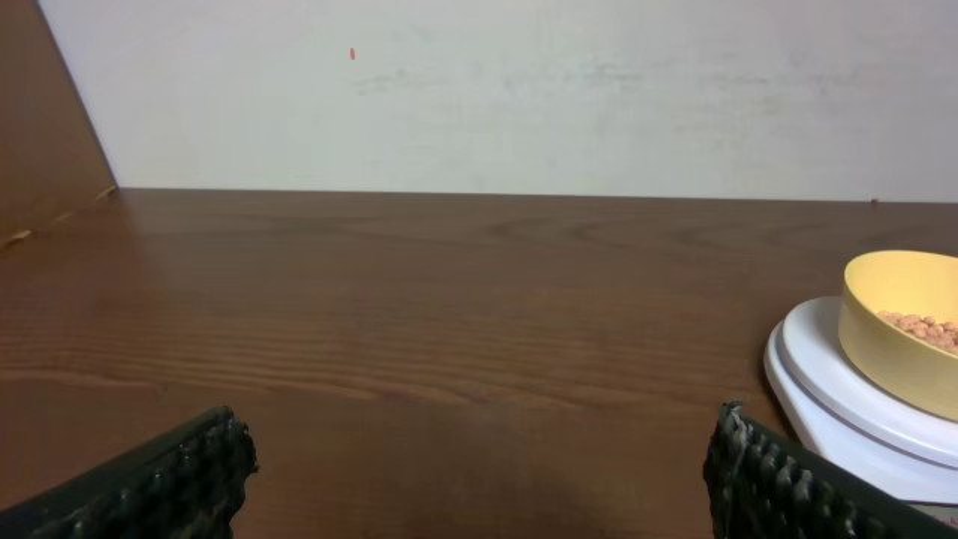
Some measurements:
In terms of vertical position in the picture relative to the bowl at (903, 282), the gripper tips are further down.
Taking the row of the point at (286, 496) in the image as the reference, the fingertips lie above it.
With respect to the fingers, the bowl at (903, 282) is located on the right.
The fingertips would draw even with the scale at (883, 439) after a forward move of 4.7 inches.
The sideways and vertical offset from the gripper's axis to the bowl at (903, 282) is 10.7 inches to the right and 2.8 inches down.
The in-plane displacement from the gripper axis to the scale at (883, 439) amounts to 8.4 inches to the right and 4.8 inches down.
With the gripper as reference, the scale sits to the right.
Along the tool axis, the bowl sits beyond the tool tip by 8.1 inches.
